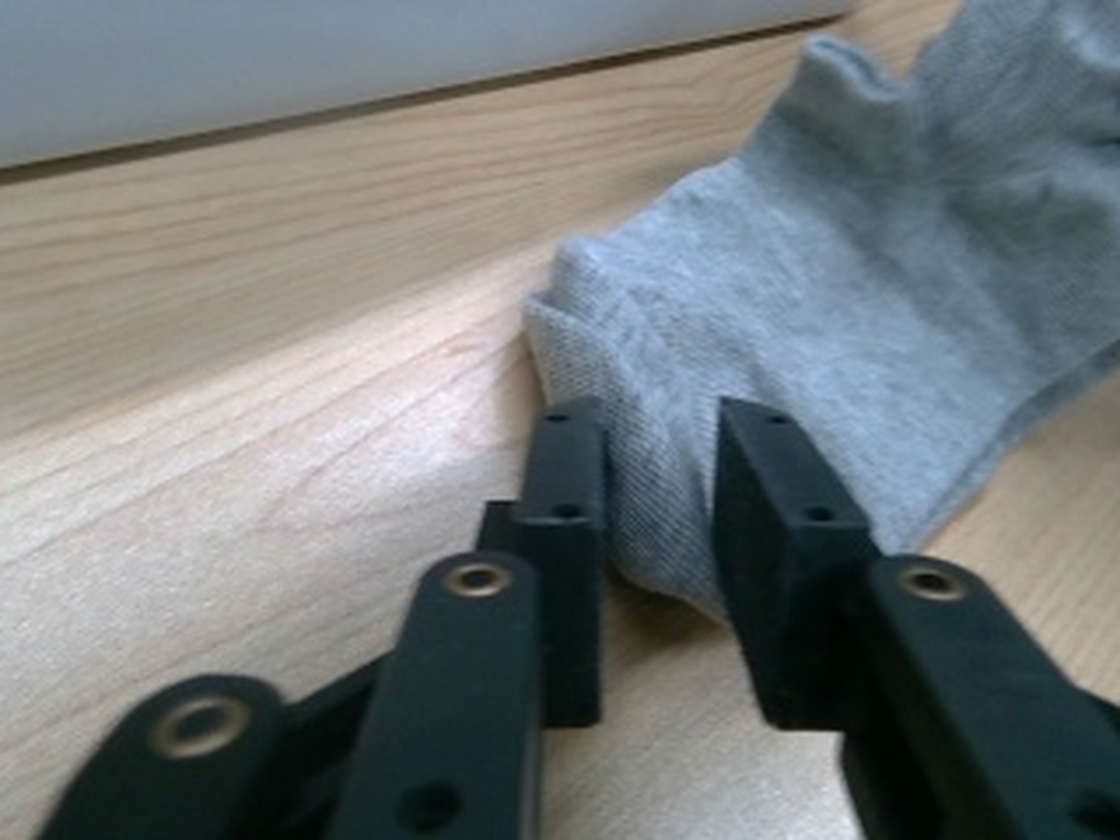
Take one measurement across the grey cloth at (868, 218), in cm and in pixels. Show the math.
Physical size: about 8.3 cm
Edge pixels: (773, 105), (1037, 419)
Size in pixels = sqrt((1037 - 773)^2 + (419 - 105)^2) = 410 px
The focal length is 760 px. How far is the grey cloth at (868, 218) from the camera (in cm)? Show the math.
Distance = focal length * physical size / size in pixels = 760 * 8.3 / 410 = 15.4 cm
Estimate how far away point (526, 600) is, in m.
0.065
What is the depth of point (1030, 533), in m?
0.148
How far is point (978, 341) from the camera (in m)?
0.146
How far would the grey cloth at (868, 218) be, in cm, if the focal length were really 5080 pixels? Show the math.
Distance = focal length * physical size / size in pixels = 5080 * 8.3 / 410 = 102.8 cm
